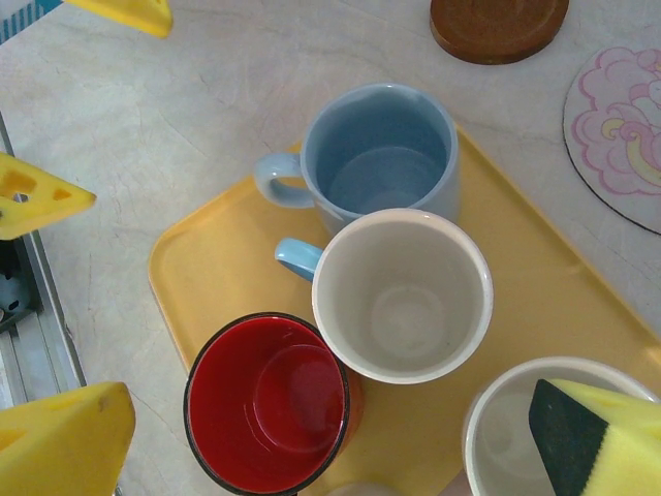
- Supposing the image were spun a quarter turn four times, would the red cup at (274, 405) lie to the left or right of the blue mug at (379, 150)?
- Left.
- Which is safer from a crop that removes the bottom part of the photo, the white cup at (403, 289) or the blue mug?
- The blue mug.
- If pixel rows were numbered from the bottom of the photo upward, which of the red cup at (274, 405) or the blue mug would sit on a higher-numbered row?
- The blue mug.
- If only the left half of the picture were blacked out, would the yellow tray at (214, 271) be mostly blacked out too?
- Yes.
